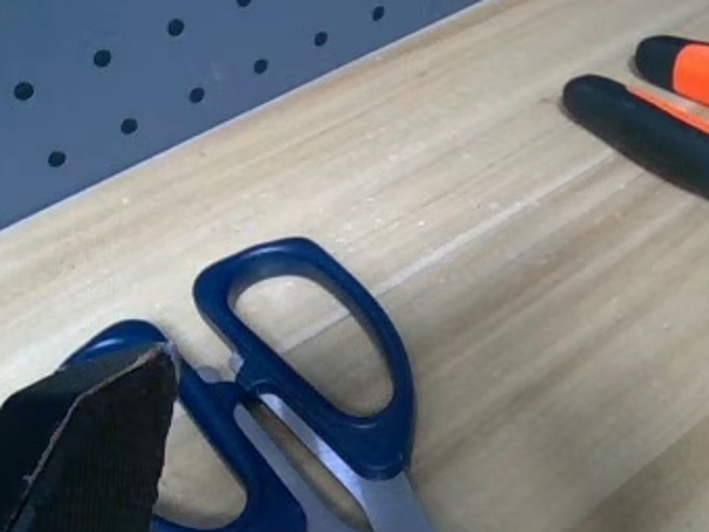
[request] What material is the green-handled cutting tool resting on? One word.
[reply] Wood, though its handles are blue, not green.
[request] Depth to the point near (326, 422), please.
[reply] 19.7 centimeters
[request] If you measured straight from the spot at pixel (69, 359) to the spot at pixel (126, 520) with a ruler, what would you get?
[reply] 14.5 centimeters
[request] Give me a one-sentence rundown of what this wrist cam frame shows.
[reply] A pair of blue-handled scissors lies on a light wood surface near a black gripper finger, with black and orange tool handles at the right and a grey perforated panel behind.
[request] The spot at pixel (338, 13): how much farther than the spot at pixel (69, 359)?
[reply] 7.2 centimeters
